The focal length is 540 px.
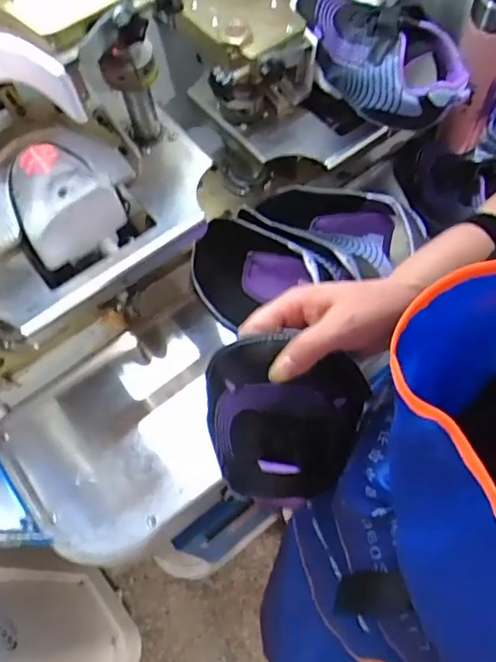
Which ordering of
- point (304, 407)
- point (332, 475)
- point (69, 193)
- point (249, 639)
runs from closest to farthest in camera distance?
1. point (304, 407)
2. point (332, 475)
3. point (69, 193)
4. point (249, 639)

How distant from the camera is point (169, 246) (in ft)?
1.83

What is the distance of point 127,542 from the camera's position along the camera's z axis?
59.9cm

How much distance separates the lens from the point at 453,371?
28.3cm

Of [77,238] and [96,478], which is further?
[96,478]

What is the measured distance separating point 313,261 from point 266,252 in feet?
0.30

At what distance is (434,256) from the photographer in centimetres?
41.0

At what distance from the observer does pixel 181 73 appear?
2.582ft

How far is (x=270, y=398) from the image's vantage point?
1.328 feet

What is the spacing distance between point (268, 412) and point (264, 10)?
477 millimetres

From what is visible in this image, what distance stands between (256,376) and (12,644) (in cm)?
61.0

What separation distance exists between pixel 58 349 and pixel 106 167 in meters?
0.26

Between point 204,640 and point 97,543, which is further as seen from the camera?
point 204,640

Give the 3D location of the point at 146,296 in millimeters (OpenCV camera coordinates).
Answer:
(-137, -46, 737)

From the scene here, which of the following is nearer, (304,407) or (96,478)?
(304,407)

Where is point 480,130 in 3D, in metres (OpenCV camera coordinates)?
(0.327, -0.283, 0.757)

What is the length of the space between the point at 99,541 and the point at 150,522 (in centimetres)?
5.9

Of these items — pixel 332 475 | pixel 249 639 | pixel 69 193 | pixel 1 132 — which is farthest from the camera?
pixel 249 639

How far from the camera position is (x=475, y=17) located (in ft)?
2.06

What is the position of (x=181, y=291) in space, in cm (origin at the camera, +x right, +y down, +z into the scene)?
(-8.9, -5.3, 73.4)

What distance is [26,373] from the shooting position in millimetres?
700

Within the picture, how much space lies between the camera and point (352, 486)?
40.6 centimetres

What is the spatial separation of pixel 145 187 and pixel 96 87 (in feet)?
0.48
